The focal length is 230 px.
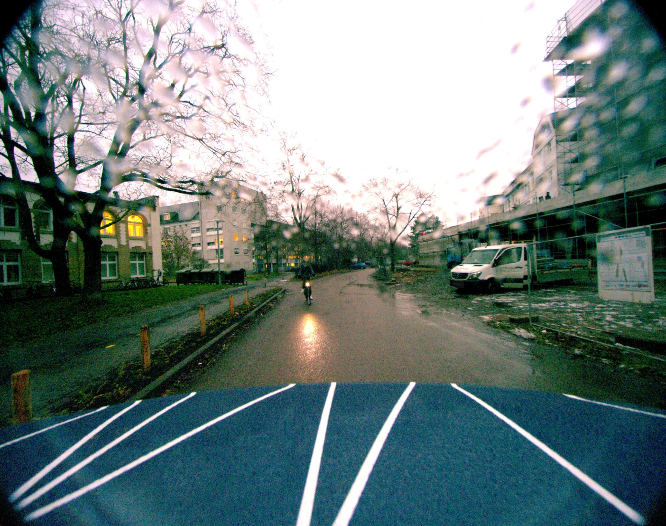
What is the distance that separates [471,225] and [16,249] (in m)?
39.6

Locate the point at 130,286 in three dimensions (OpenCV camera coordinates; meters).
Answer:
(-16.31, 1.67, 18.73)

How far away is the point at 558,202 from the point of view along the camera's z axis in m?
18.2

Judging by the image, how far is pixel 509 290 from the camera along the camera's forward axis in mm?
10314

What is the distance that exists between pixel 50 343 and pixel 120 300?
8.10 metres

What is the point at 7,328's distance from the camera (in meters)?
6.46

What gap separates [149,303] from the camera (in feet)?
34.8

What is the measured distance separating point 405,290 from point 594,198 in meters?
15.1

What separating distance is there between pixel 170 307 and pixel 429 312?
9709mm

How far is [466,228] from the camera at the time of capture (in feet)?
95.9

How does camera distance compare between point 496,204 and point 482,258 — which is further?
point 496,204

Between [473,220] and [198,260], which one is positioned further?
[198,260]

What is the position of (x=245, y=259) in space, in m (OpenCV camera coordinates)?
(-20.08, -1.43, 52.75)

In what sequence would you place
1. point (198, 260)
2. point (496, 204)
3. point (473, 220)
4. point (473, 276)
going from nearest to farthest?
point (473, 276) < point (473, 220) < point (198, 260) < point (496, 204)

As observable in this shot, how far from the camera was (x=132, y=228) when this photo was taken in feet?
69.8

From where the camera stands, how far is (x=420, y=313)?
782 cm

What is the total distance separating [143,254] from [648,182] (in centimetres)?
3674

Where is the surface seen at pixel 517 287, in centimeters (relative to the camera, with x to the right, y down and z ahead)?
(783, 93, 1000)

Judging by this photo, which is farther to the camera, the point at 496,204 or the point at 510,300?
the point at 496,204

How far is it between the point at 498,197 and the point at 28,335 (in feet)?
290

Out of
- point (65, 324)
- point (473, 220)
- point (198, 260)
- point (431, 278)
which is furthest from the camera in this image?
point (198, 260)

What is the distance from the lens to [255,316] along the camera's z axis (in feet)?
24.1

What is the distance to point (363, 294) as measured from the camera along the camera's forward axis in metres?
12.3
